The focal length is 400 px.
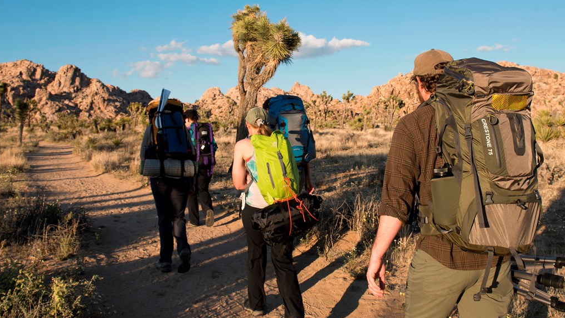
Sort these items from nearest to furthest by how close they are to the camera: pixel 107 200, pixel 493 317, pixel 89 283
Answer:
pixel 493 317
pixel 89 283
pixel 107 200

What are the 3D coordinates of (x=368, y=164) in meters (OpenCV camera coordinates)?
(2.89, 0.18, 13.39)

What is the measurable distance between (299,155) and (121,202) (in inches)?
225

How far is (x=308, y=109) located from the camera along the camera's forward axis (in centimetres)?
4911

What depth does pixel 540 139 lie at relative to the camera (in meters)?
14.6

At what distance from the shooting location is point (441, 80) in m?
1.94

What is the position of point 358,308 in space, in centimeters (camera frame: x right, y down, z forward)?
(81, 158, 422)

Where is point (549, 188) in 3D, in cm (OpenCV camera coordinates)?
(557, 62, 800)

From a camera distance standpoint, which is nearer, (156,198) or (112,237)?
(156,198)

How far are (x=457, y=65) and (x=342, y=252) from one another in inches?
164

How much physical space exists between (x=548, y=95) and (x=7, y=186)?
70037mm

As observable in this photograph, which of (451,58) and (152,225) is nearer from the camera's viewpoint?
(451,58)

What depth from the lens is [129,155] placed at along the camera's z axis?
715 inches

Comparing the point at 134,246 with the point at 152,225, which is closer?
the point at 134,246

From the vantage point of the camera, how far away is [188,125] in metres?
7.38

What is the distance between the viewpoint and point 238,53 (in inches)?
479

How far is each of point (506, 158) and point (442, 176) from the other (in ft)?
0.99

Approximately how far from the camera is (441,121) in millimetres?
1836

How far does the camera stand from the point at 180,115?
16.9 ft

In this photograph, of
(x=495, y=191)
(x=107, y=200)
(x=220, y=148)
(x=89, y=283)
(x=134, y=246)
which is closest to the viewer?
(x=495, y=191)

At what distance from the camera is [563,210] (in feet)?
22.0

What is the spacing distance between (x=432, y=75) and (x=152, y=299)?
379cm

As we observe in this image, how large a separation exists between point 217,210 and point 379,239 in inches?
261
